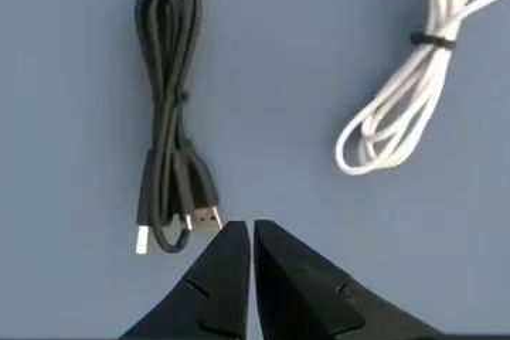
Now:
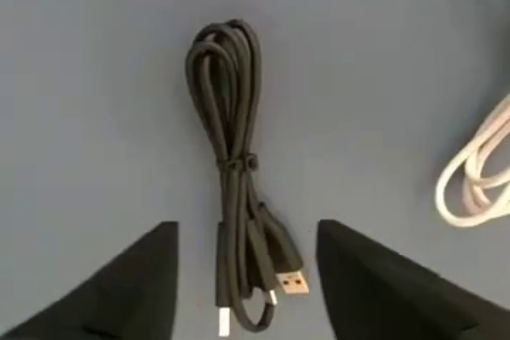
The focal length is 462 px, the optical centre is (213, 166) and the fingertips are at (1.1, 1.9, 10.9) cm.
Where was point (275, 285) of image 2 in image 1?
[192, 215]
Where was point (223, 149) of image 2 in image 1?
[160, 83]
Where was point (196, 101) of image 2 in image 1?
[141, 37]
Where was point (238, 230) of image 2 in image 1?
[165, 159]
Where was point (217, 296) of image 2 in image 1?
[138, 214]
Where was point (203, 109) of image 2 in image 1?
[147, 45]
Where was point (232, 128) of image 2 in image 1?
[170, 65]
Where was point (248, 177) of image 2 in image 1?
[179, 111]
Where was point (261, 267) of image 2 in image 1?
[181, 194]
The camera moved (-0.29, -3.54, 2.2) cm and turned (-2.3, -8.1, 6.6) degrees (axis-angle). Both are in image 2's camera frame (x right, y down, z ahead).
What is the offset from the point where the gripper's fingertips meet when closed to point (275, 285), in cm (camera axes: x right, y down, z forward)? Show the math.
Same point in image 1: (192, 215)
Lens distortion: small
Without the rotation = (192, 215) rotated by (2.3, 8.1, -6.6) degrees = (262, 195)
Shift in y = 195 − 285 = -90 px
Pixels from centre = 195 − 166 = 29 px
Depth = (focal length × move down − pixels from centre × move ahead) / shift = (462 × (-3.54) − 29 × 2.2) / (-90) = (-1635.48 − 63.8) / (-90) = -1699.28 / (-90) = 18.9 cm
Right of the camera = (x − centre x) × depth / focal length = (275 − 213) × 18.9 / 462 = 2.5 cm
Down from the camera = (y − centre y) × depth / focal length = (285 − 166) × 18.9 / 462 = 4.9 cm
Offset = (right, down, depth) − fingertips = (2.5, 4.9, 18.9) − (1.1, 1.9, 10.9) = (1.4, 3.0, 8.0) cm
Is that point where the fingertips would close? no
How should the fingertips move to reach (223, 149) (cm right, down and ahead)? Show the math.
Same point in image 1: (160, 83)
Lens distortion: small
Without the rotation = (160, 83) rotated by (2.3, 8.1, -6.6) degrees = (215, 67)
Shift in y = 67 − 149 = -82 px
Pixels from centre = 67 − 166 = -99 px
Depth = (focal length × move down − pixels from centre × move ahead) / shift = (462 × (-3.54) − (-99) × 2.2) / (-82) = (-1635.48 − (-217.8)) / (-82) = -1417.68 / (-82) = 17.3 cm
Right of the camera = (x − centre x) × depth / focal length = (223 − 213) × 17.3 / 462 = 0.4 cm
Down from the camera = (y − centre y) × depth / focal length = (149 − 166) × 17.3 / 462 = -0.6 cm
Offset = (right, down, depth) − fingertips = (0.4, -0.6, 17.3) − (1.1, 1.9, 10.9) = (-0.7, -2.5, 6.4) cm
Is that point where the fingertips would close? no
